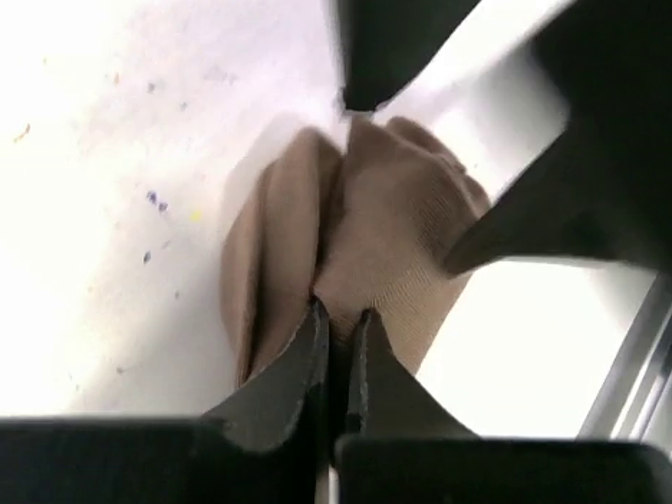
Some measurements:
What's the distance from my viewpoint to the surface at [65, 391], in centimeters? 14.7 cm.
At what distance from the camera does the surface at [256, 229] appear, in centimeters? 15.7 cm.
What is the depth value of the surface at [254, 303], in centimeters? 15.3 cm.
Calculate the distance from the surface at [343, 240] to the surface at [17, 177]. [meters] 0.084 m.
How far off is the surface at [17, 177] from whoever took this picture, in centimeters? 14.7 cm.
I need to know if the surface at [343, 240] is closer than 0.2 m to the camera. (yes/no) Yes.
